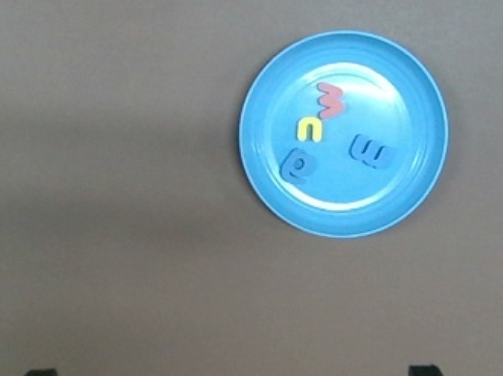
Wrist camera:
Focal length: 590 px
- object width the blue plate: 0.20 metres
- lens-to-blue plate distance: 0.57 metres
